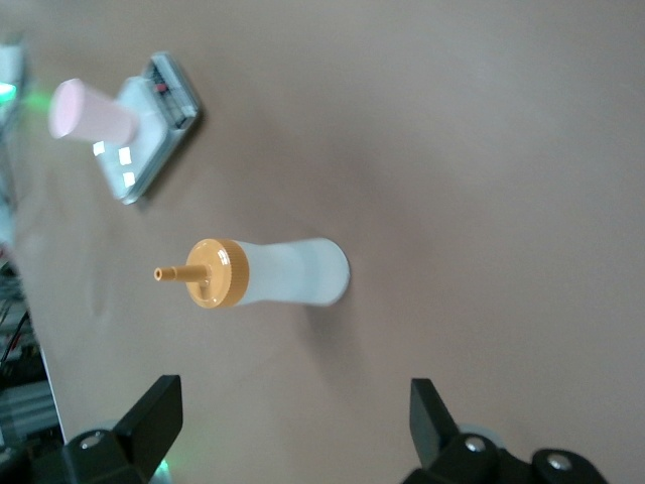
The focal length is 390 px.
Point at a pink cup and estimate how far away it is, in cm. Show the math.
Pixel: (91, 111)
Endpoints: (50, 107), (135, 116)
Apparent size = √((135 - 50)² + (116 - 107)²) = 85 px
Actual size ≈ 11.4 cm
Depth = focal length × actual size / apparent size = 390 × 11.4 / 85 = 52.3 cm
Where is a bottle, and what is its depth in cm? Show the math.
Pixel: (272, 274)
Endpoints: (251, 243), (252, 302)
Apparent size = √((252 - 251)² + (302 - 243)²) = 59 px
Actual size ≈ 4.7 cm
Depth = focal length × actual size / apparent size = 390 × 4.7 / 59 = 31.1 cm
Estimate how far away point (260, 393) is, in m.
0.459
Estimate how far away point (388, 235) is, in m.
0.380
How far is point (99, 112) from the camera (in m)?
0.517
